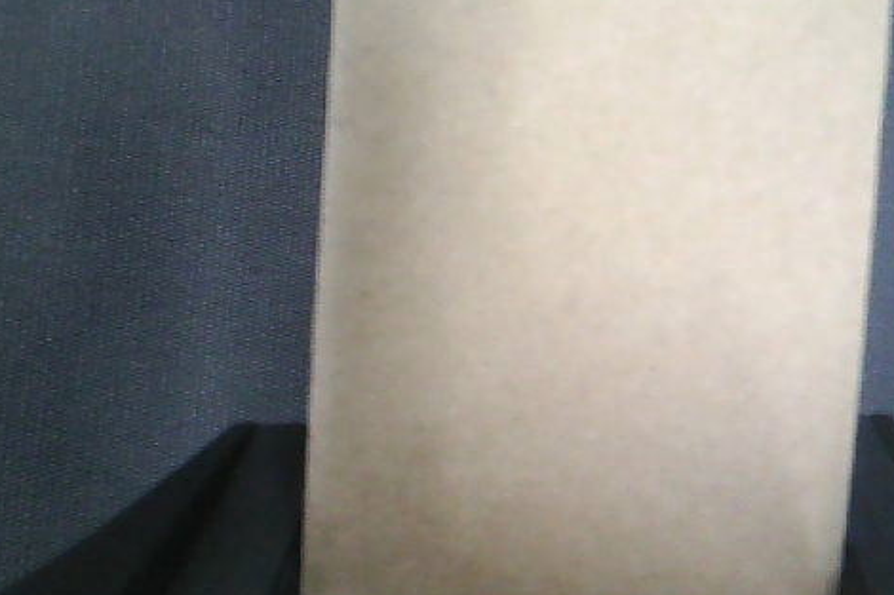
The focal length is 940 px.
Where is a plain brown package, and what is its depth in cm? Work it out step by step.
Location: (609, 35)
Edge pixels: (323, 230), (866, 261)
Size in pixels = sqrt((866 - 323)^2 + (261 - 230)^2) = 544 px
Real size ≈ 4.8 cm
Depth = focal length * real size / size in pixels = 940 * 4.8 / 544 = 8.3 cm
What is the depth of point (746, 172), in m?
0.083
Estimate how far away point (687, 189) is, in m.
0.083
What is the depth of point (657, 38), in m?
0.083
